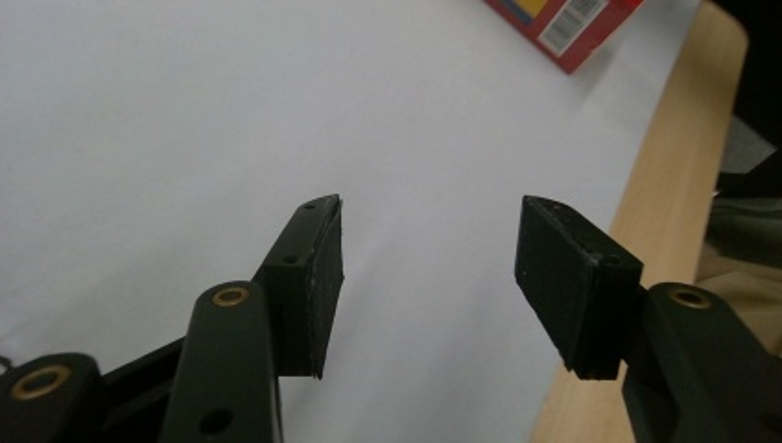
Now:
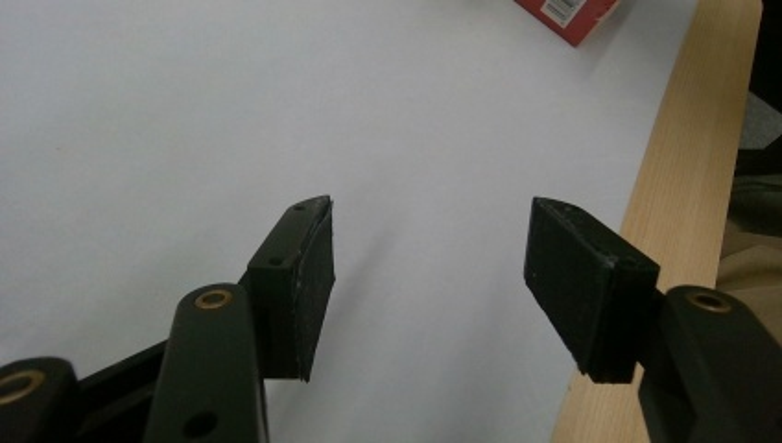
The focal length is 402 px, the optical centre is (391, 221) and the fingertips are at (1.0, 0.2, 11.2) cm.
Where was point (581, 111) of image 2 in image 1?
[571, 138]
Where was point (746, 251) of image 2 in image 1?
[722, 277]
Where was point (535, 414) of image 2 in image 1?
[514, 421]
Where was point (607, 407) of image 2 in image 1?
[581, 417]
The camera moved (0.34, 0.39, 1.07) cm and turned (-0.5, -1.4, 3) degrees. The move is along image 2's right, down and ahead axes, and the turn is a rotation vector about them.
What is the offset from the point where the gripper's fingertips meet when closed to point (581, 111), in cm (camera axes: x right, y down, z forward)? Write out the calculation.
Same point in image 1: (571, 138)
Lens distortion: small, but the parallax is too slight for a reliable depth
Estimated depth ≈ 22.3 cm
Right of the camera ≈ 10.7 cm
Down from the camera ≈ -6.2 cm
Offset = (right, down, depth) - fingertips = (10.7, -6.2, 22.3) - (1.0, 0.2, 11.2) = (9.7, -6.4, 11.1) cm
Between the fingers? no
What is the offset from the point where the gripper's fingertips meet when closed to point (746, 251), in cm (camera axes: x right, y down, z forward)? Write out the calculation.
Same point in image 1: (722, 277)
Lens distortion: small
Corrected for the turn = (722, 277) rotated by (0.5, 1.4, -3) degrees = (741, 257)
Disparity in y = 257 - 251 = 6 px, too small to triangulate
Estimated depth ≈ 24.8 cm
Right of the camera ≈ 22.2 cm
Down from the camera ≈ 1.9 cm
Offset = (right, down, depth) - fingertips = (22.2, 1.9, 24.8) - (1.0, 0.2, 11.2) = (21.2, 1.7, 13.6) cm
Between the fingers? no
